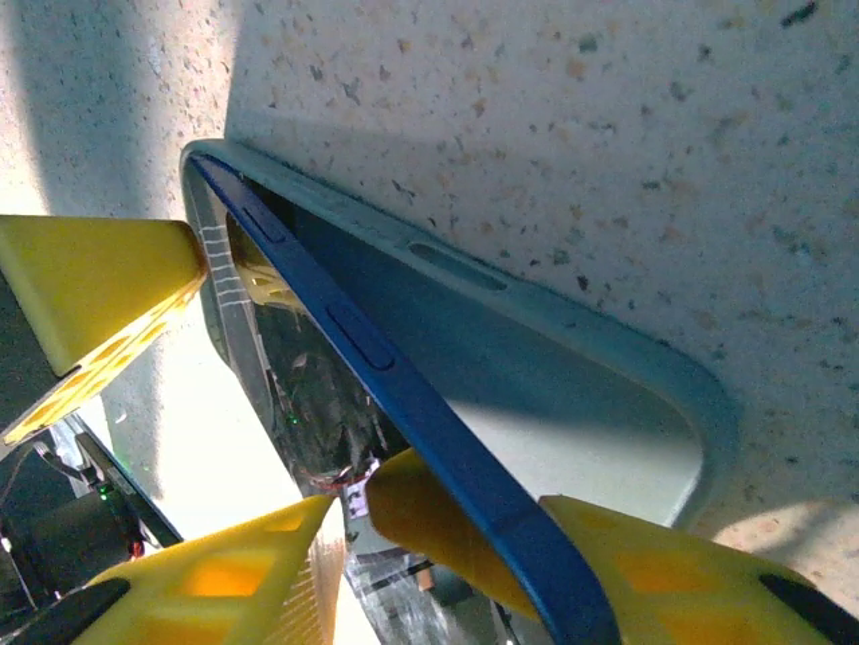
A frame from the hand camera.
1. If the gripper moves 2 centimeters in the direction it points, is it still short of the phone at x=341, y=382, or not?
Yes
2. Find the gripper displacement, left-right and up-down in the camera view, that aligns it with the phone at x=341, y=382. Roughly is fine.
Left: 2 centimeters / up: 1 centimeter
